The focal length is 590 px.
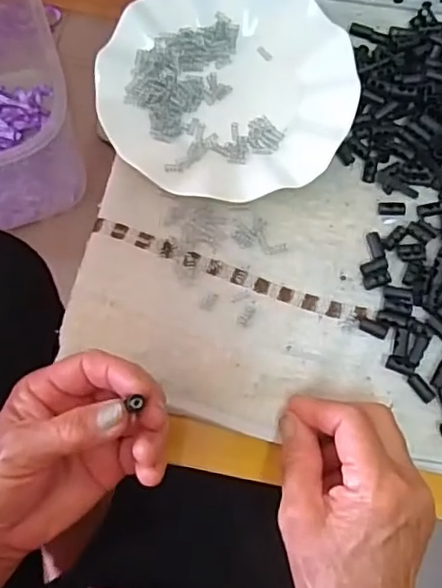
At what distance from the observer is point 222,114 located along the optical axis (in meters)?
0.426

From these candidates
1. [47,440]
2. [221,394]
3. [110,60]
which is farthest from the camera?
[110,60]

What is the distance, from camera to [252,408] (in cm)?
37.8

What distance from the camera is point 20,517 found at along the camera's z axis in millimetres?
337

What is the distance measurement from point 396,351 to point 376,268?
5.6 centimetres

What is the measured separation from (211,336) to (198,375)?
0.086 feet

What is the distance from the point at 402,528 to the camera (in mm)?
302

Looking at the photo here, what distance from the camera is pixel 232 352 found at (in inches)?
15.29

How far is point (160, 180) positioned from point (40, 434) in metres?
0.175

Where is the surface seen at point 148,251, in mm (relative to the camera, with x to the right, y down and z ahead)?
(-49, -29, 408)

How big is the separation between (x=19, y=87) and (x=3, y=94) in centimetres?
2.9

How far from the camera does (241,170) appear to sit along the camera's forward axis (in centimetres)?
40.5

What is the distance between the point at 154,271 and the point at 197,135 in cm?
10.4

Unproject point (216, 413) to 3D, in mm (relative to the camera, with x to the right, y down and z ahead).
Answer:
(-2, 74, 379)

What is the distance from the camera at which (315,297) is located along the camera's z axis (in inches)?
15.57

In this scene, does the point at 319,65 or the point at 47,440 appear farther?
the point at 319,65

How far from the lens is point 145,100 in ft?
1.382

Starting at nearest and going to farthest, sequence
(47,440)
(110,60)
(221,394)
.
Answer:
(47,440) < (221,394) < (110,60)

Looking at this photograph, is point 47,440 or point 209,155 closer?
point 47,440

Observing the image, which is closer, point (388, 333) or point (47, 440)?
point (47, 440)

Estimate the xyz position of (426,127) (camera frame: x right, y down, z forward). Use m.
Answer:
(0.145, -0.117, 0.402)

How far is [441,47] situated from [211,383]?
285 mm

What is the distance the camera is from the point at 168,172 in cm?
40.1
